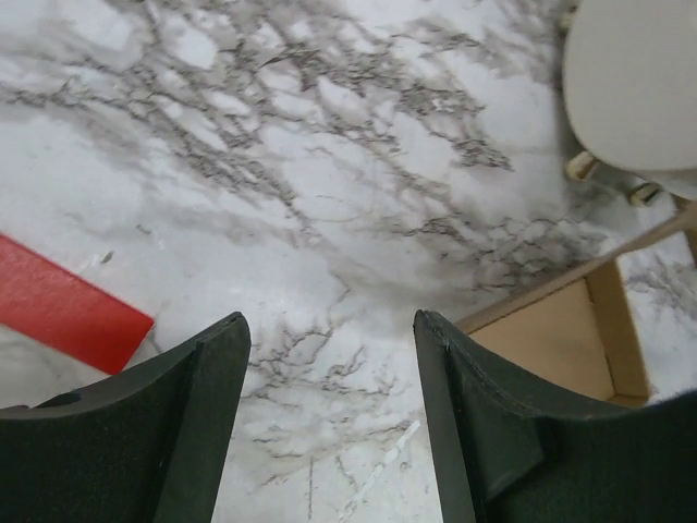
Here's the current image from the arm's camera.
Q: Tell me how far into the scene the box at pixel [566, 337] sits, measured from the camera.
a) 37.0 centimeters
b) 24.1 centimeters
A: a
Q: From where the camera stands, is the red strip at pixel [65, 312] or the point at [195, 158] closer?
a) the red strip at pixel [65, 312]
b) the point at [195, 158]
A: a
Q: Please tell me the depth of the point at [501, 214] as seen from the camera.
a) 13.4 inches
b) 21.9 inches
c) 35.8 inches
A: a
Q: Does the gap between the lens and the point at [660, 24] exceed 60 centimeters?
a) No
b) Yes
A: a
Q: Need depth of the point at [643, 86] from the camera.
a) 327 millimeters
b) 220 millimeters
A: a
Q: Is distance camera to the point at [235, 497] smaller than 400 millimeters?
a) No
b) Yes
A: b
